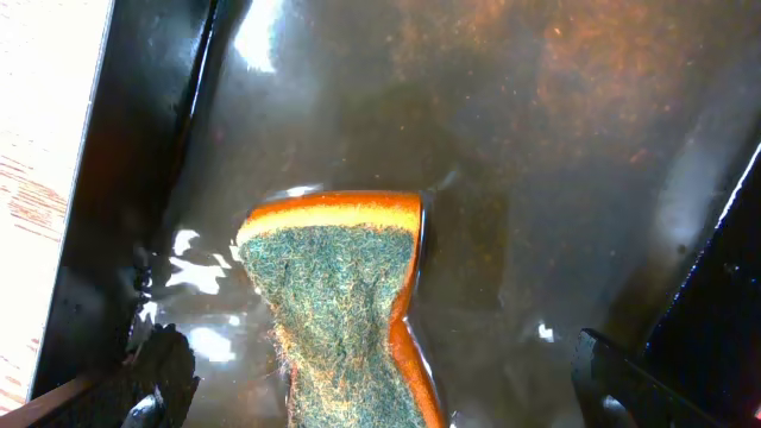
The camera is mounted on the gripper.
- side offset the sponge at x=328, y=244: left by 14 mm
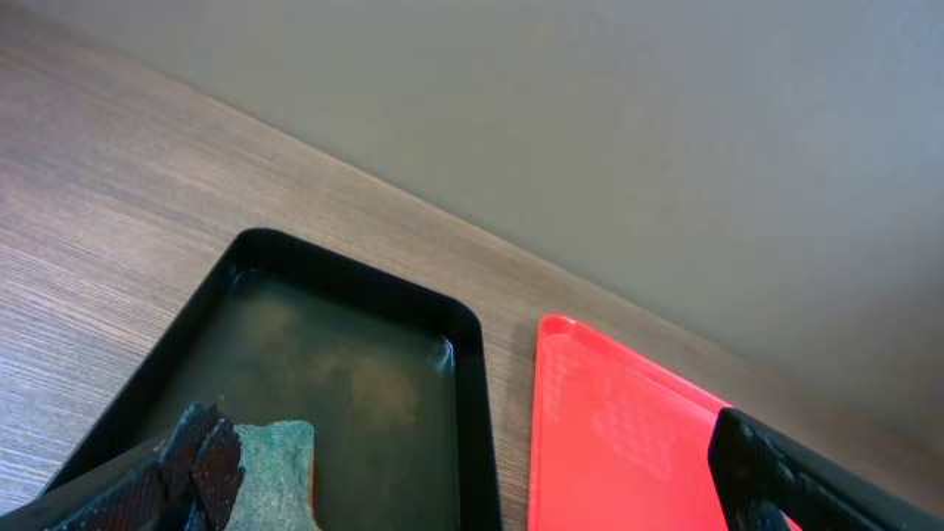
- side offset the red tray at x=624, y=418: right by 137 mm
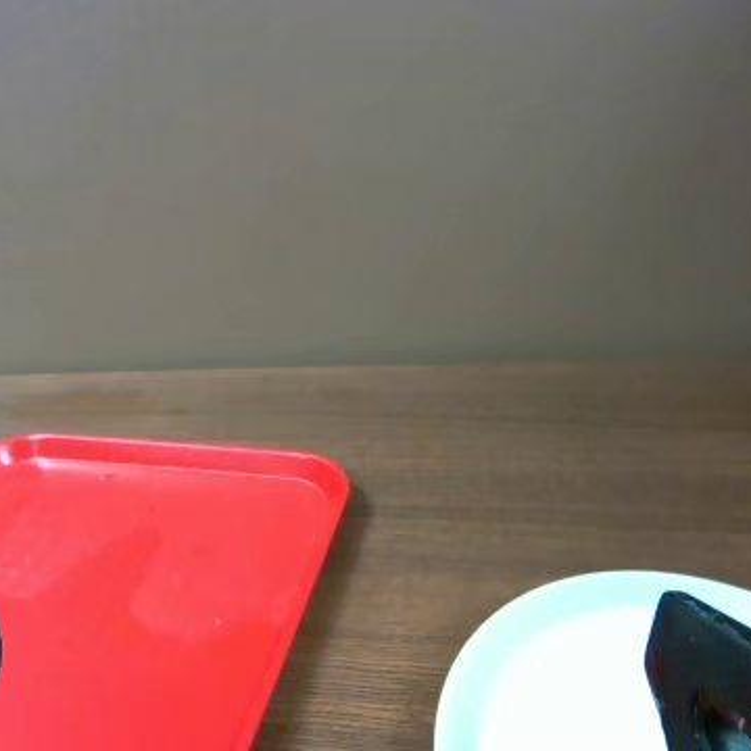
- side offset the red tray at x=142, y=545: left by 112 mm
